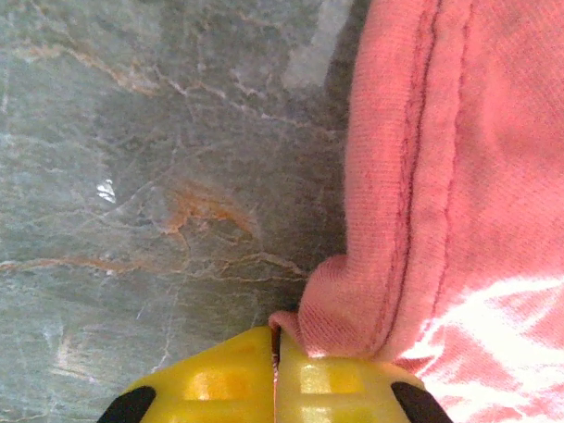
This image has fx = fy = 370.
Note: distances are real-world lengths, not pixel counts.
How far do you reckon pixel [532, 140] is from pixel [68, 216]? 3.6 inches
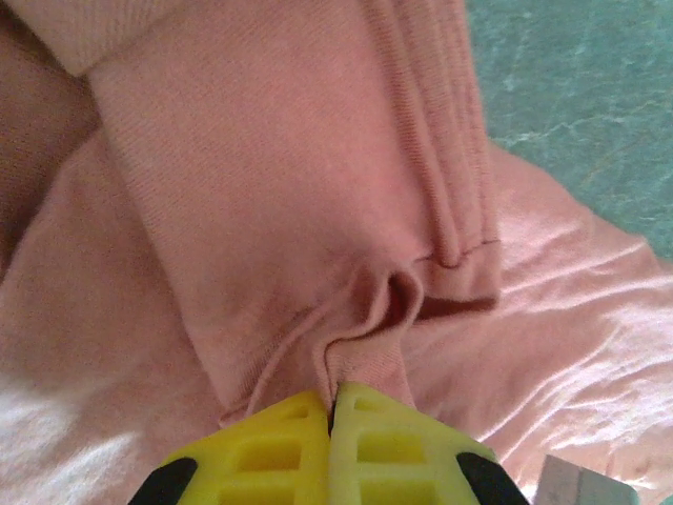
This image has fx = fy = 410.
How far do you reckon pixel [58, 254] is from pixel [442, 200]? 3.4 inches
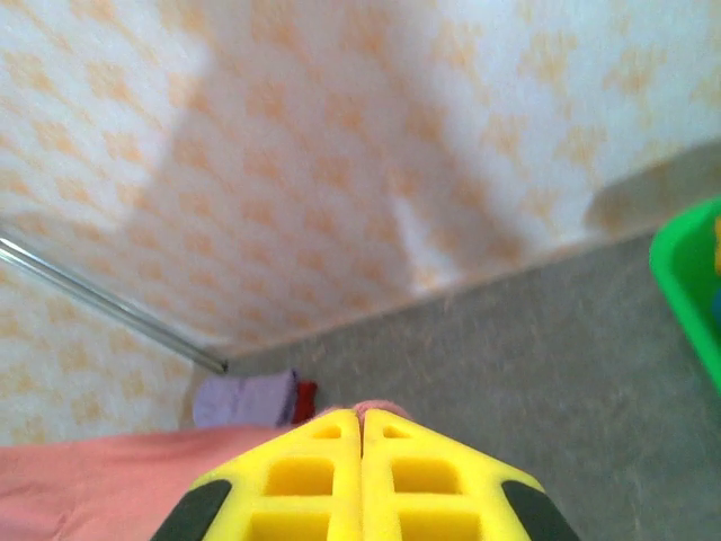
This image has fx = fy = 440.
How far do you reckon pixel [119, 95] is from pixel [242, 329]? 20.7 inches
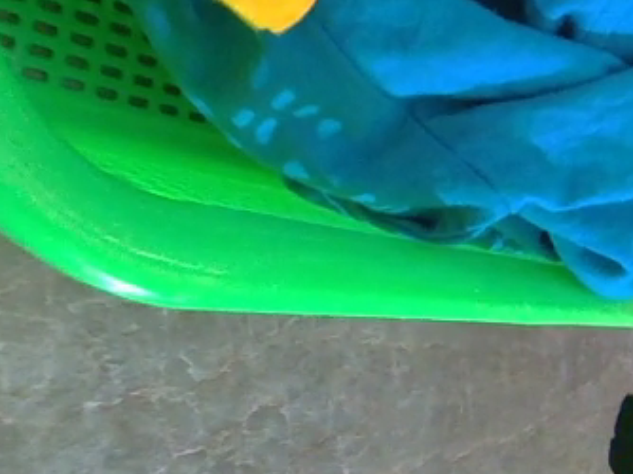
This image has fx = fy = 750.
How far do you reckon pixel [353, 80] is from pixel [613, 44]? 2.4 inches
